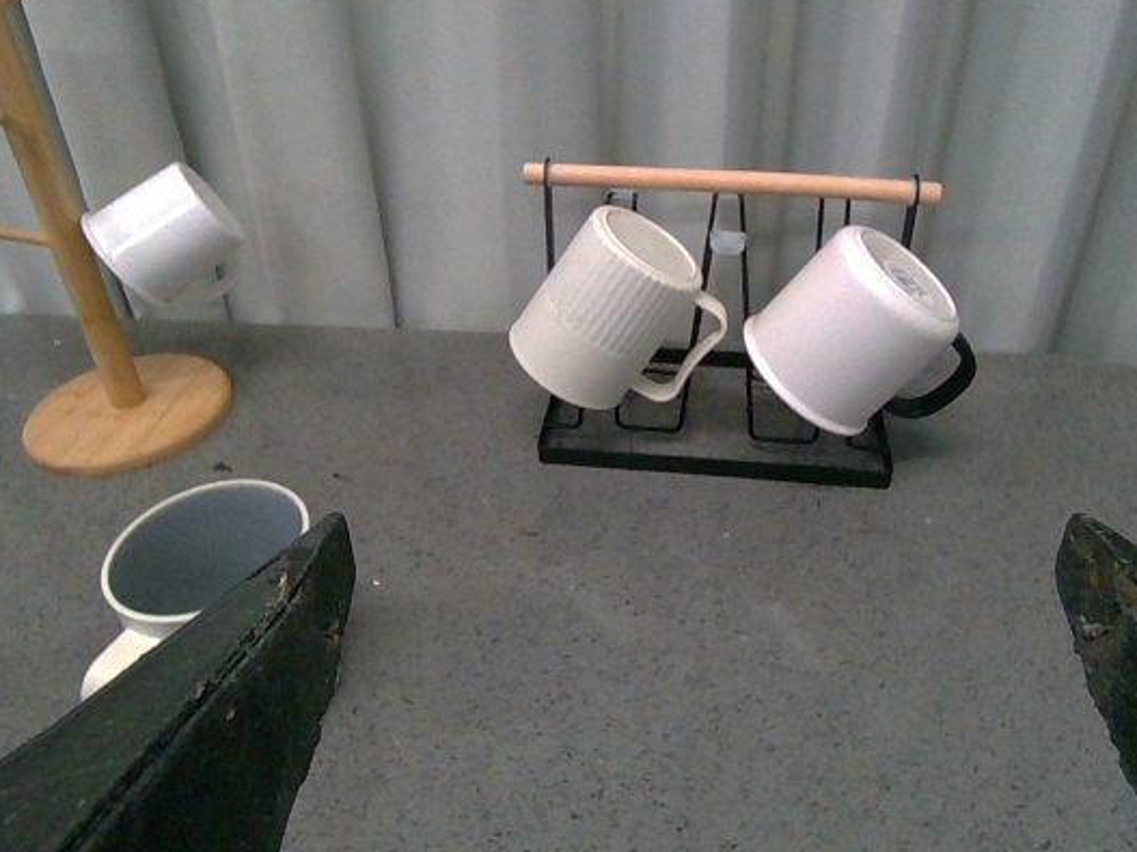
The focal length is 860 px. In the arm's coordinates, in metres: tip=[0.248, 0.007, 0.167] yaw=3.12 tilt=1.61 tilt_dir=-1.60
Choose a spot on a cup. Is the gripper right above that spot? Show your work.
Cup: at (600, 313)
Going straight down, the gripper lands: below the image
Error right in the image ≈ -0.022 m
Error up in the image ≈ 0.353 m
Image right, in the arm's axes = (cos(yaw), sin(yaw)) = (cos(3.12), sin(3.12)) = (-1.000, 0.022)
Image up, in the arm's axes = (-sin(yaw), cos(yaw)) = (-0.022, -1.000)
Move = error right * image right + error up * image up = -0.022 * (-1.000, 0.022) + 0.353 * (-0.022, -1.000) = (0.014, -0.353) m
New position = tip + move = (0.248, 0.007) + (0.014, -0.353) = (0.262, -0.346) m
Distance to move = sqrt(0.014^2 + (-0.353)^2) = 0.353 m
Lined up (within 0.02 m)? 0.353 >= 0.02, so no
